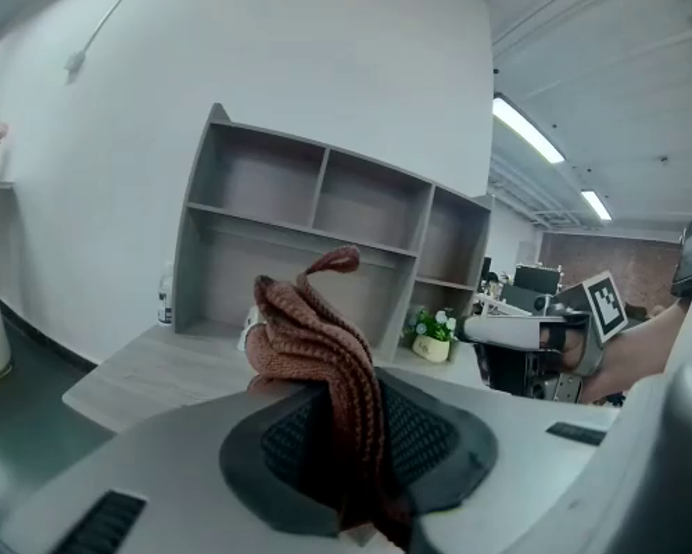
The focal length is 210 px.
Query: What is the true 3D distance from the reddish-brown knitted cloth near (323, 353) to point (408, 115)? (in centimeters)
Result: 83.4
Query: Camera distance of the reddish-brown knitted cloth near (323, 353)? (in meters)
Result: 0.092
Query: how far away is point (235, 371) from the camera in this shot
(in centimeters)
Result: 42.5
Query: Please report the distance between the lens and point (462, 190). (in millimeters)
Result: 704
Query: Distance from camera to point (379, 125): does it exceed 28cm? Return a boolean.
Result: true
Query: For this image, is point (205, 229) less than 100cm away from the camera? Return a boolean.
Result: true
